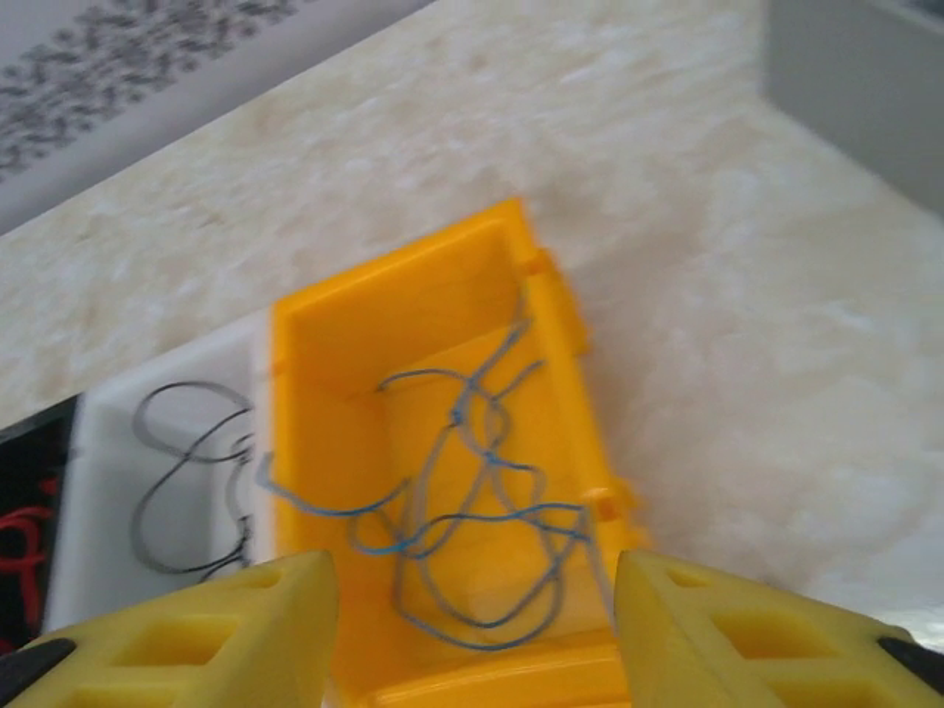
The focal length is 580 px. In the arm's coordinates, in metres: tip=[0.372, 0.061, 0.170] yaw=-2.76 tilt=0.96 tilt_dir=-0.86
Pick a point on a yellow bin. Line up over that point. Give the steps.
Yellow bin: at (413, 295)
Where the gripper would land: (648, 607)
Gap right in the image ~ -0.073 m
Gap up in the image ~ 0.126 m
Image right, in the arm's axes = (cos(yaw), sin(yaw)) = (cos(-2.76), sin(-2.76)) = (-0.928, -0.372)
Image up, in the arm's axes = (-sin(yaw), cos(yaw)) = (0.372, -0.928)
Move = gap right * image right + gap up * image up = -0.073 * (-0.928, -0.372) + 0.126 * (0.372, -0.928) = (0.115, -0.090) m
Goal = tip + move = (0.372, 0.061) + (0.115, -0.090) = (0.487, -0.029) m
Distance to move = sqrt(0.115**2 + (-0.090)**2) = 0.146 m
Already lined up (within 0.02 m)? 0.146 >= 0.02, so no
